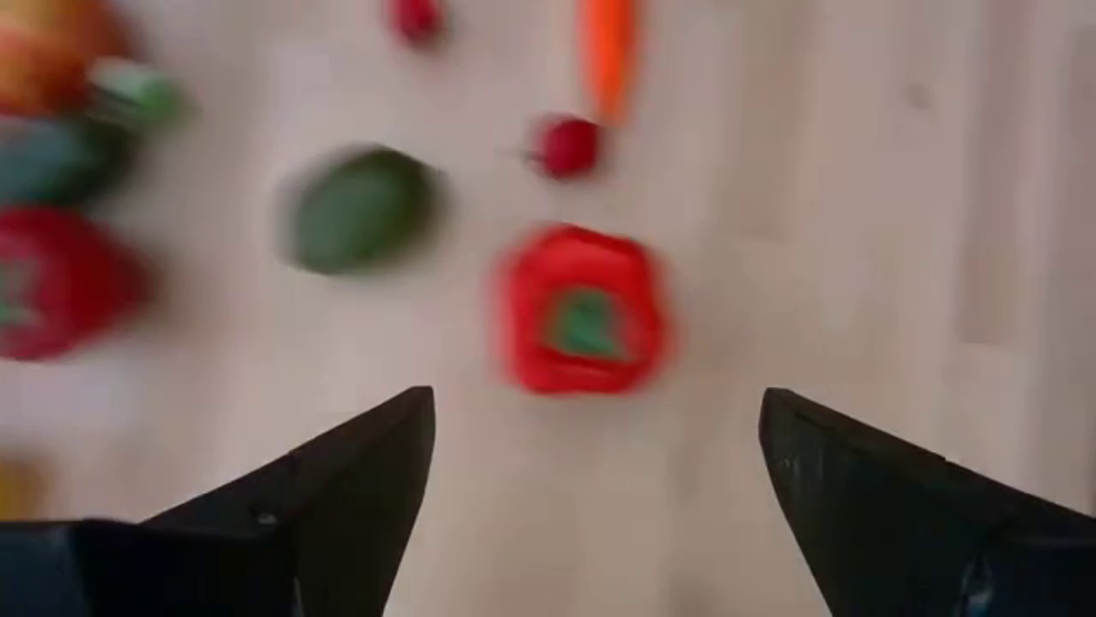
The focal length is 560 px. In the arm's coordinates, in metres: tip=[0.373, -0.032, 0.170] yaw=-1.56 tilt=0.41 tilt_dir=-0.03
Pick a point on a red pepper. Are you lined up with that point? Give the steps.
Red pepper: pixel (579, 276)
Going straight down, the gripper lands at: (576, 379)
Error right in the image ≈ 0.001 m
Error up in the image ≈ 0.039 m
Image right, in the arm's axes = (cos(yaw), sin(yaw)) = (cos(-1.56), sin(-1.56)) = (0.011, -1.000)
Image up, in the arm's axes = (-sin(yaw), cos(yaw)) = (1.000, 0.011)
Move = error right × image right + error up × image up = 0.001 × (0.011, -1.000) + 0.039 × (1.000, 0.011) = (0.039, -0.001) m
New position = tip + move = (0.373, -0.032) + (0.039, -0.001) = (0.412, -0.033) m
Distance to move = √(0.039² + (-0.001)²) = 0.039 m
Lined up (within 0.02 m)? 0.039 ≥ 0.02, so no
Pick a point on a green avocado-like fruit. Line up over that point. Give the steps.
Green avocado-like fruit: pixel (363, 213)
Going straight down, the gripper lands at: (576, 379)
Error right in the image ≈ -0.092 m
Error up in the image ≈ 0.072 m
Image right, in the arm's axes = (cos(yaw), sin(yaw)) = (cos(-1.56), sin(-1.56)) = (0.011, -1.000)
Image up, in the arm's axes = (-sin(yaw), cos(yaw)) = (1.000, 0.011)
Move = error right × image right + error up × image up = -0.092 × (0.011, -1.000) + 0.072 × (1.000, 0.011) = (0.071, 0.093) m
New position = tip + move = (0.373, -0.032) + (0.071, 0.093) = (0.444, 0.061) m
Distance to move = √(0.071² + 0.093²) = 0.117 m
Already lined up (within 0.02 m)? 0.117 ≥ 0.02, so no
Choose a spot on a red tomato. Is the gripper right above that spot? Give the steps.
Red tomato: pixel (71, 275)
Going straight down, the gripper lands at: (576, 379)
Error right in the image ≈ -0.212 m
Error up in the image ≈ 0.044 m
Image right, in the arm's axes = (cos(yaw), sin(yaw)) = (cos(-1.56), sin(-1.56)) = (0.011, -1.000)
Image up, in the arm's axes = (-sin(yaw), cos(yaw)) = (1.000, 0.011)
Move = error right × image right + error up × image up = -0.212 × (0.011, -1.000) + 0.044 × (1.000, 0.011) = (0.042, 0.212) m
New position = tip + move = (0.373, -0.032) + (0.042, 0.212) = (0.415, 0.180) m
Distance to move = √(0.042² + 0.212²) = 0.216 m
Lined up (within 0.02 m)? 0.216 ≥ 0.02, so no
